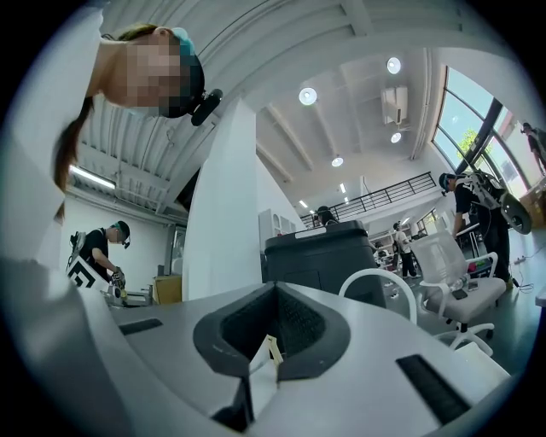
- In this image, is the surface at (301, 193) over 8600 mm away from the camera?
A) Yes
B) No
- B
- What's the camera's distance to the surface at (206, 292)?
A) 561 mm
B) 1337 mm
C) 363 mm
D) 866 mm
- C
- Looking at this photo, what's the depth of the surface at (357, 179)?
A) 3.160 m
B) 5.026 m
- B
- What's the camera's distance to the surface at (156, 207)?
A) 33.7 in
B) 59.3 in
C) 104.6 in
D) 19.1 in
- C
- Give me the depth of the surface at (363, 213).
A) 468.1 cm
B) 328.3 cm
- A
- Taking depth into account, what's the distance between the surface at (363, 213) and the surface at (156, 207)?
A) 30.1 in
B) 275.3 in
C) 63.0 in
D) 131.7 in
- B
